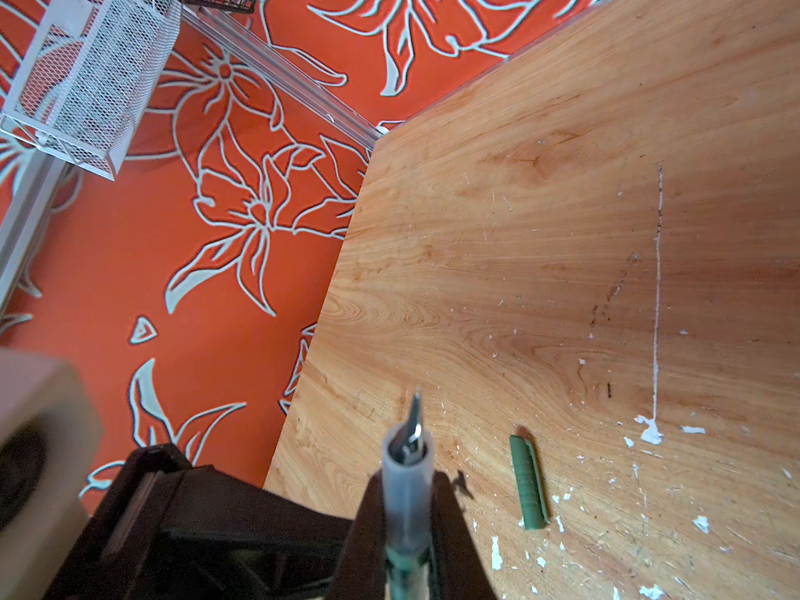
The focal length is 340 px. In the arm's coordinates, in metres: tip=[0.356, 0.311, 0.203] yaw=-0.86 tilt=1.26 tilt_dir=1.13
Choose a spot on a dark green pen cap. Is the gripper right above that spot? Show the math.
Dark green pen cap: pixel (523, 452)
Where the gripper would land: (661, 510)
Offset right in the picture ≈ -0.074 m
Offset up in the picture ≈ 0.038 m
Picture right, in the arm's axes = (cos(yaw), sin(yaw)) = (cos(-0.86), sin(-0.86)) = (0.652, -0.758)
Picture up, in the arm's axes = (-sin(yaw), cos(yaw)) = (0.758, 0.652)
Move = offset right × picture right + offset up × picture up = -0.074 × (0.652, -0.758) + 0.038 × (0.758, 0.652) = (-0.019, 0.081) m
Goal = tip + move = (0.356, 0.311) + (-0.019, 0.081) = (0.337, 0.392) m
Length of the move = √((-0.019)² + 0.081²) = 0.083 m
Lined up (within 0.02 m)? 0.083 ≥ 0.02, so no
